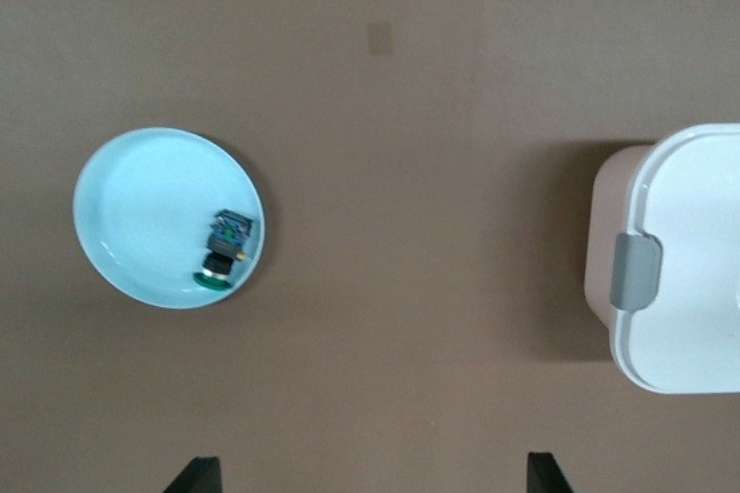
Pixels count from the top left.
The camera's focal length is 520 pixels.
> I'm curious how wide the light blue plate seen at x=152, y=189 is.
18.7 centimeters.
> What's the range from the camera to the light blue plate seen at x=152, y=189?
52.4 centimeters.
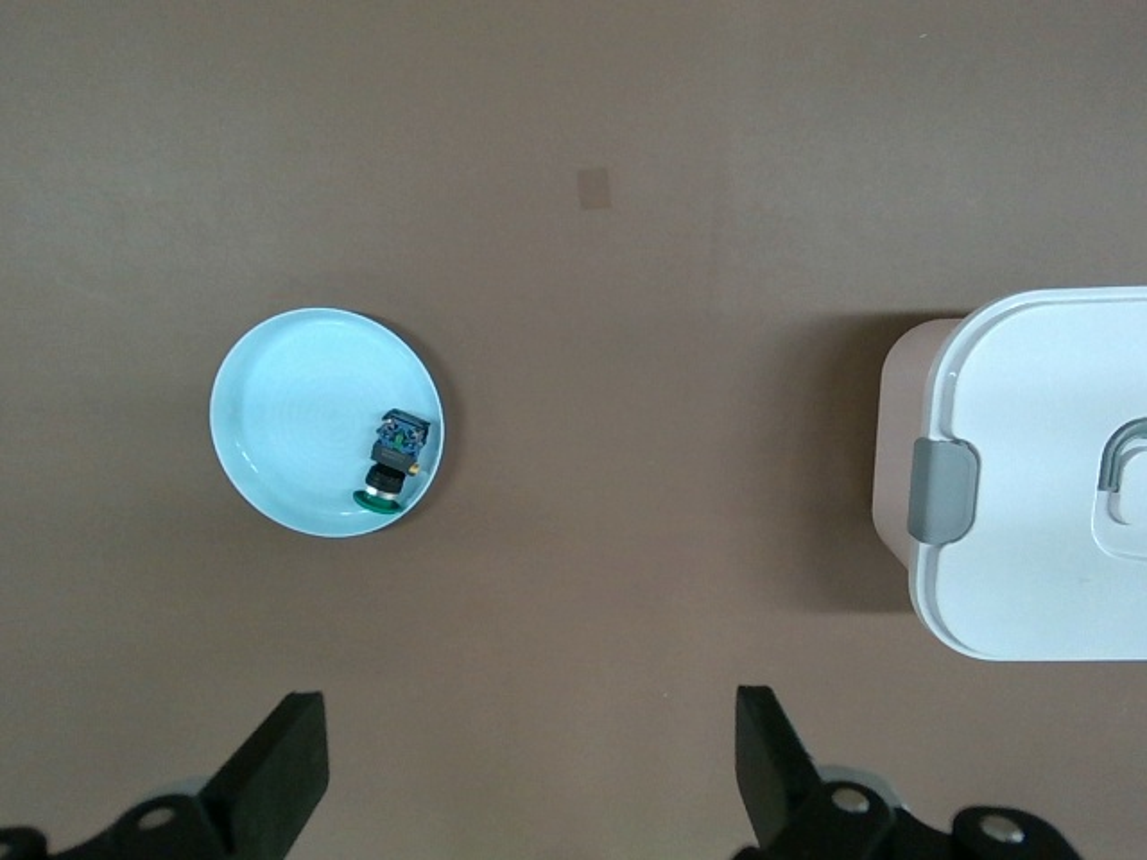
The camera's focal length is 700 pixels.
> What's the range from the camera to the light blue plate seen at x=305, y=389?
55.6 centimeters.
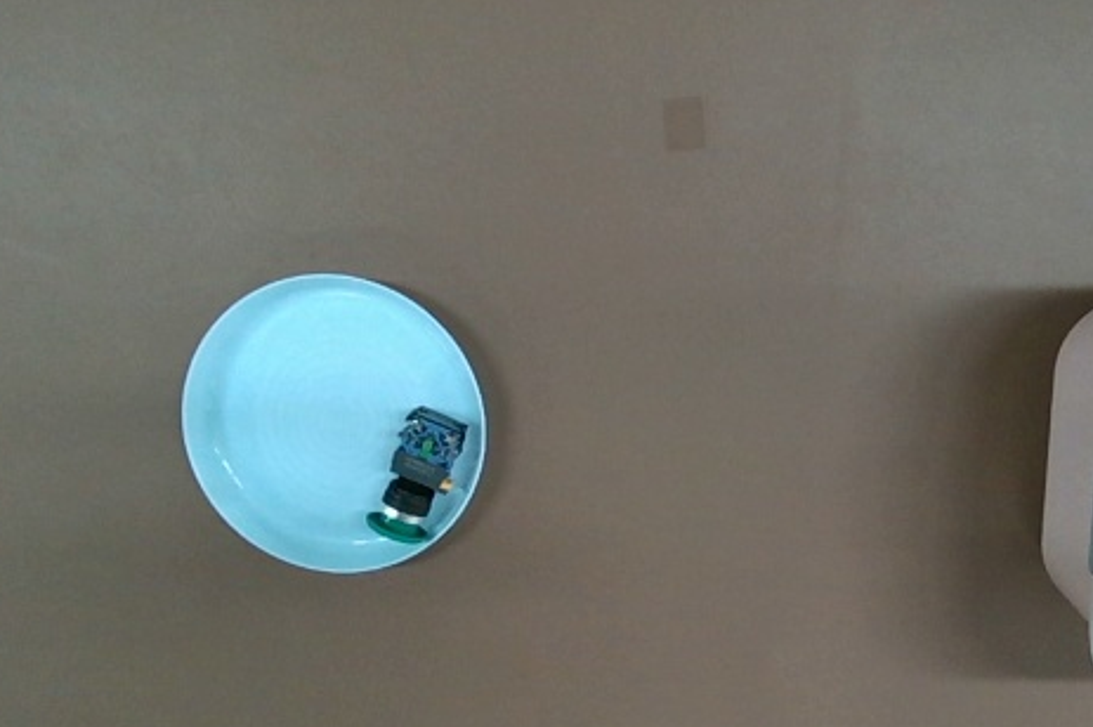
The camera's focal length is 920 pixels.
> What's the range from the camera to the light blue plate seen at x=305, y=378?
56.4 centimeters.
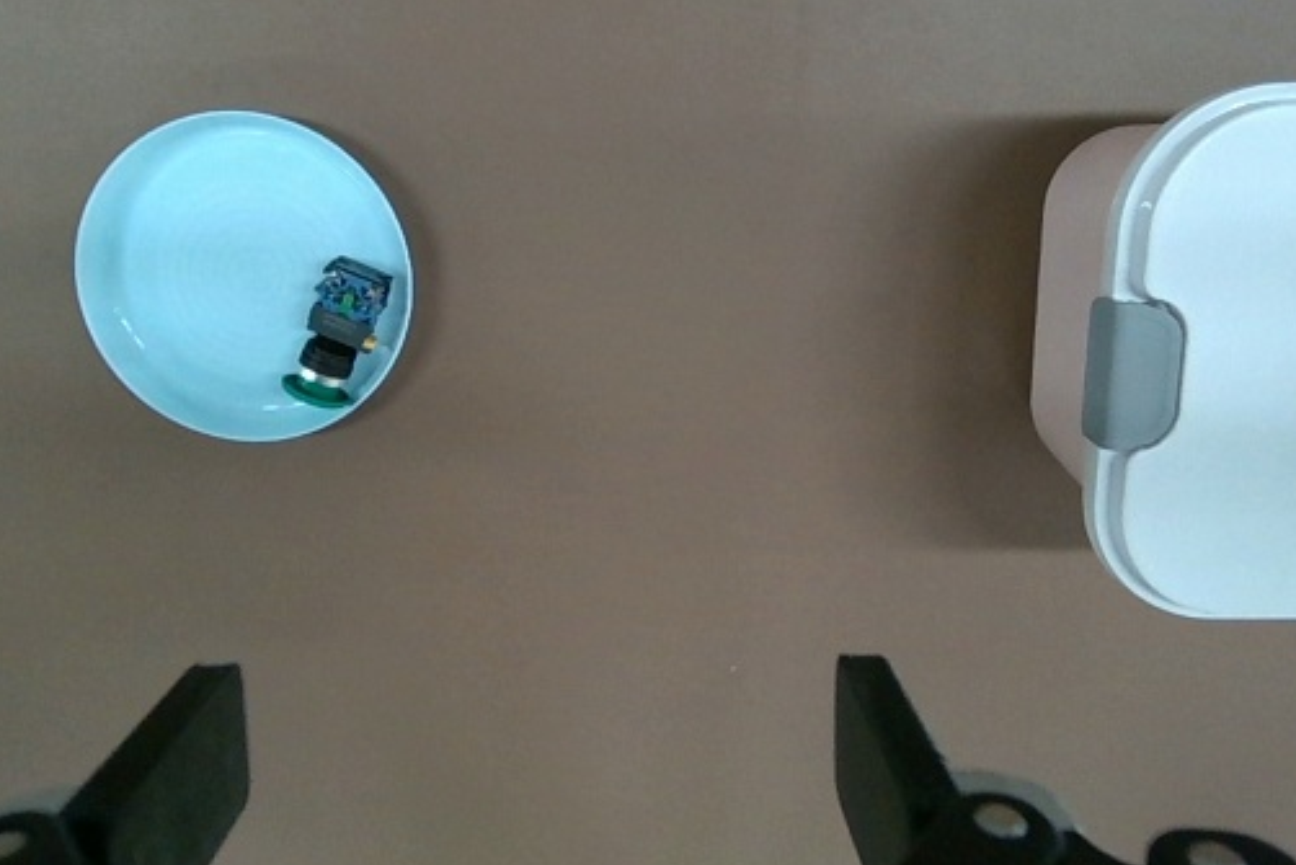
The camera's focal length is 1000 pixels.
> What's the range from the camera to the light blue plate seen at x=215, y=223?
55.5 centimeters.
